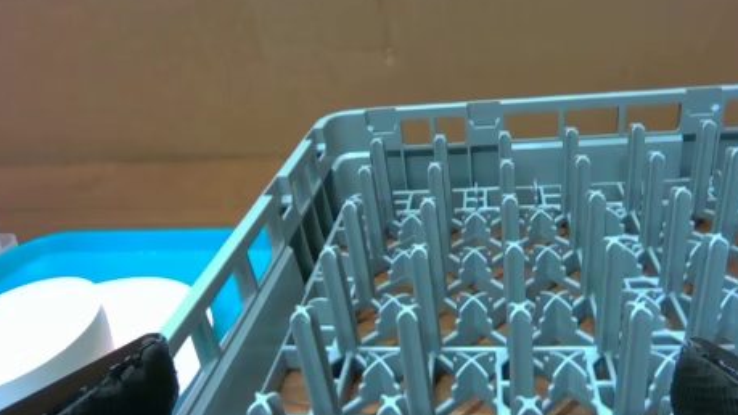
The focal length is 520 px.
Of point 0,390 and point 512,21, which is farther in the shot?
point 512,21

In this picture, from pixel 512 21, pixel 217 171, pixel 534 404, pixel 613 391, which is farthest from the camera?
pixel 217 171

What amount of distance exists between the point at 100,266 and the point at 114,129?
0.976 ft

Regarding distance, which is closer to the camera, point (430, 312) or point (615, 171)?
point (430, 312)

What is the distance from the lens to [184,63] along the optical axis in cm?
66.1

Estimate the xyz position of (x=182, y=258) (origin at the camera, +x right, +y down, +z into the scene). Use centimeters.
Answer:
(-16.8, 4.5, 49.9)

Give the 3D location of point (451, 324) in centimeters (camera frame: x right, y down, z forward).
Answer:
(5.9, 8.2, 37.1)

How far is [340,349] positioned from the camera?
13.20 inches

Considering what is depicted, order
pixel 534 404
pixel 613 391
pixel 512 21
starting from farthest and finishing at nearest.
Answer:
pixel 512 21 → pixel 613 391 → pixel 534 404

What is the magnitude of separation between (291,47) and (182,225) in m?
0.24

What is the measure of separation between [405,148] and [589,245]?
20.6cm

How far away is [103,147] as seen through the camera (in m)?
0.76

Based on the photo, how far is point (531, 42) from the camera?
21.36 inches

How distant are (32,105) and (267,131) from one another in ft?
1.13

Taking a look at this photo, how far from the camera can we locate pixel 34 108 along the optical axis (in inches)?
29.90

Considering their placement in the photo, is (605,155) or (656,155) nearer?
(656,155)

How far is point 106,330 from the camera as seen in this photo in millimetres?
292

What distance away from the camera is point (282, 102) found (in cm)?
65.3

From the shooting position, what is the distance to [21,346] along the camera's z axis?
269 mm

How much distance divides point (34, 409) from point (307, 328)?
19.9 cm

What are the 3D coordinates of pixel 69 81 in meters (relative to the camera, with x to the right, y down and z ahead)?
(-0.393, -0.168, 0.720)

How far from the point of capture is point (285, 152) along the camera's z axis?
0.69 m

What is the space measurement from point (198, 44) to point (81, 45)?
166 millimetres
